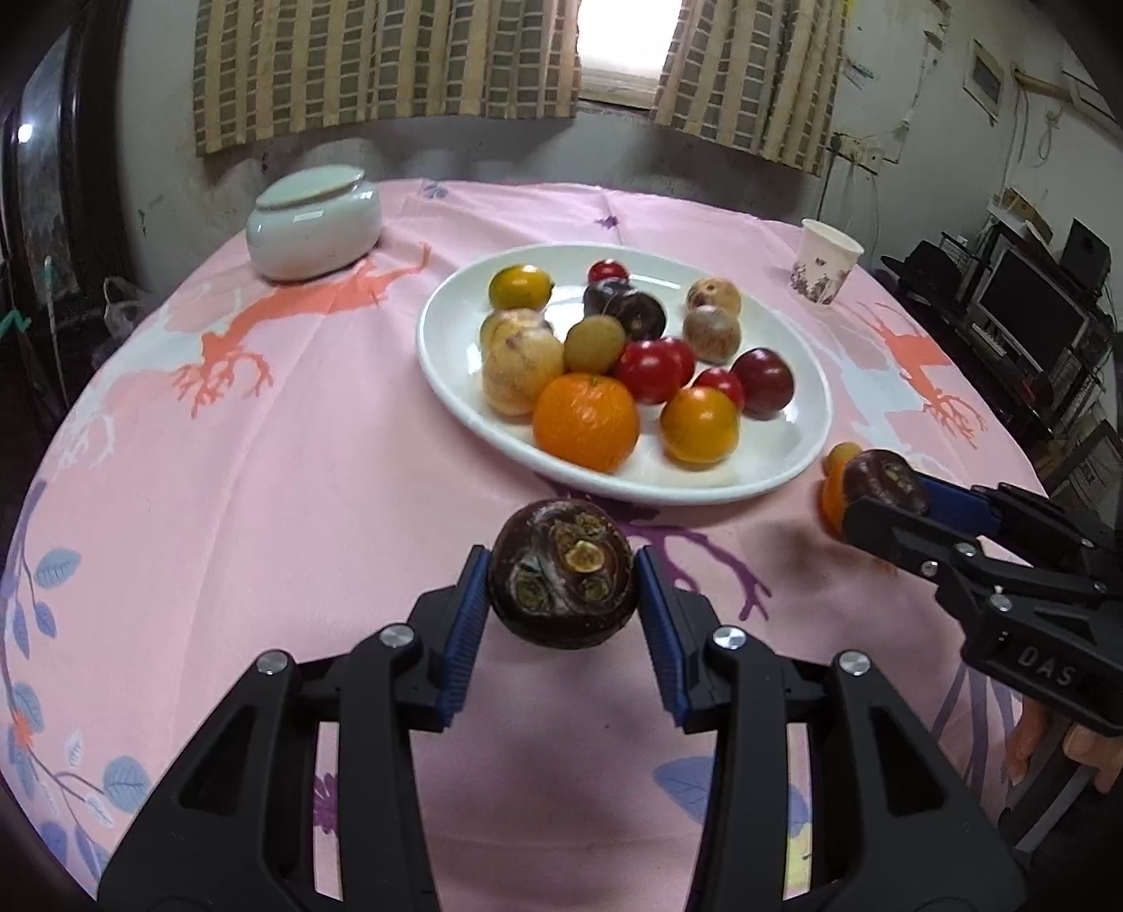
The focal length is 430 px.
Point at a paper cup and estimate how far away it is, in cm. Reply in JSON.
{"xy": [828, 255], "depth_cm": 33.7}
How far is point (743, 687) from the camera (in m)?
0.06
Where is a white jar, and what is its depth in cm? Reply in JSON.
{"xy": [317, 219], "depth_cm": 28.7}
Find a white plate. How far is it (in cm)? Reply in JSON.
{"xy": [778, 447], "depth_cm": 22.2}
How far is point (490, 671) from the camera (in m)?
0.14
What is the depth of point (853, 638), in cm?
15.9
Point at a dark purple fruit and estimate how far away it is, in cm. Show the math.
Location: (559, 574)
Edge pixels: (488, 574), (633, 574)
Size in pixels = 633 - 488 = 145 px
Physical size ~ 3.8 cm
Distance from the camera = focal length * physical size / size in pixels = 430 * 3.8 / 145 = 11.3 cm
